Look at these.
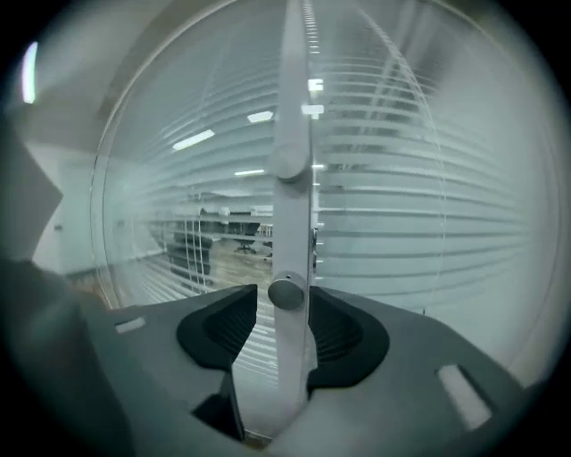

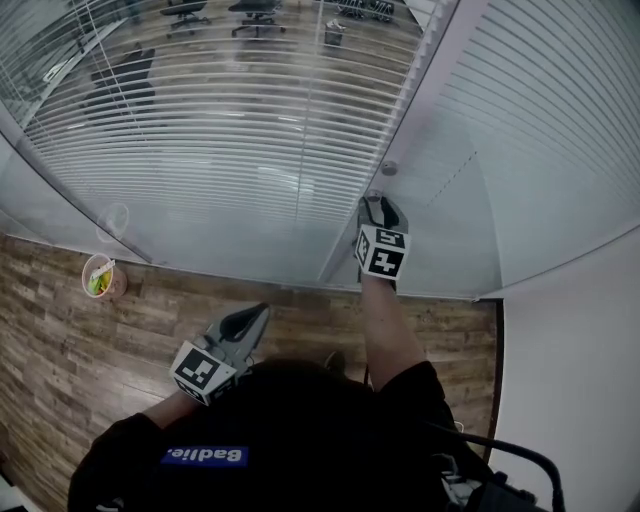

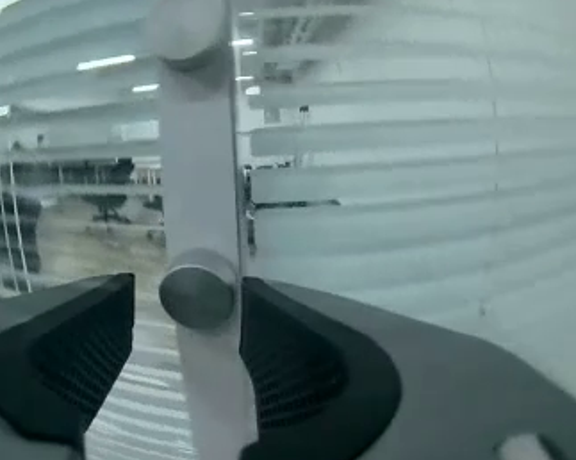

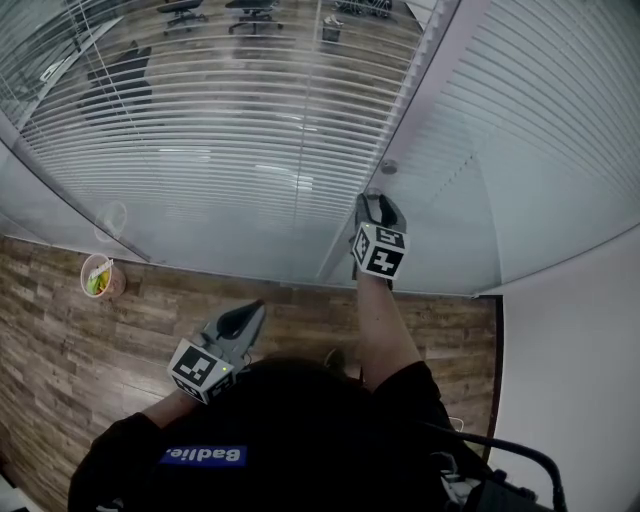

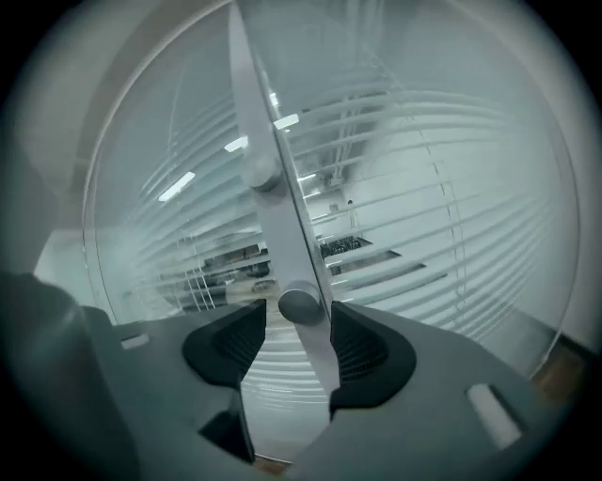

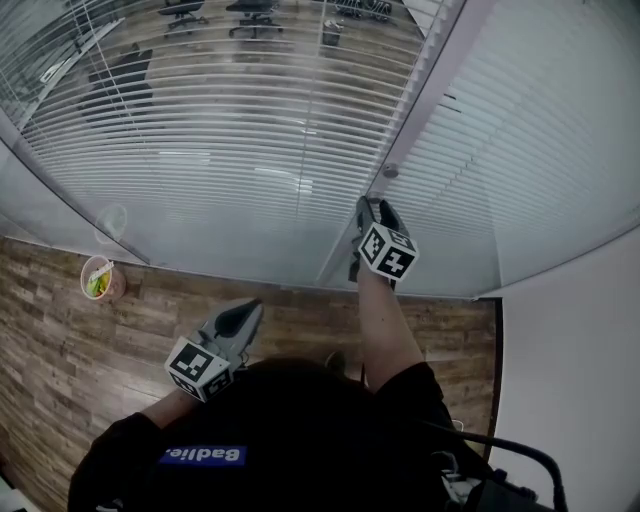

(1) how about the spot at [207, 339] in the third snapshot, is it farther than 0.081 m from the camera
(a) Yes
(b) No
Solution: a
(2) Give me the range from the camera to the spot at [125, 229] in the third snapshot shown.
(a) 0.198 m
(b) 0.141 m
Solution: b
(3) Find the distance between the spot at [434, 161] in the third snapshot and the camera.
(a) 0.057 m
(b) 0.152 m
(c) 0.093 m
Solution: b
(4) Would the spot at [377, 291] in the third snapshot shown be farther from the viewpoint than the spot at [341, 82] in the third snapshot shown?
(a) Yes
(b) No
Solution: a
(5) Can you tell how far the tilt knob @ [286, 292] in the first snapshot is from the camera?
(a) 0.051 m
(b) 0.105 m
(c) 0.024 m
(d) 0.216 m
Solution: b
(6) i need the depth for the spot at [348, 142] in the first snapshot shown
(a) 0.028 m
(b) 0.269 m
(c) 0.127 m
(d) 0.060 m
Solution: c
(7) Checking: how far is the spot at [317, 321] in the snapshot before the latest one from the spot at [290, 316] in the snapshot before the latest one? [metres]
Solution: 0.024 m
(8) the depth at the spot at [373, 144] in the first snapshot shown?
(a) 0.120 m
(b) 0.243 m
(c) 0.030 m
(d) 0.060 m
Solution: a
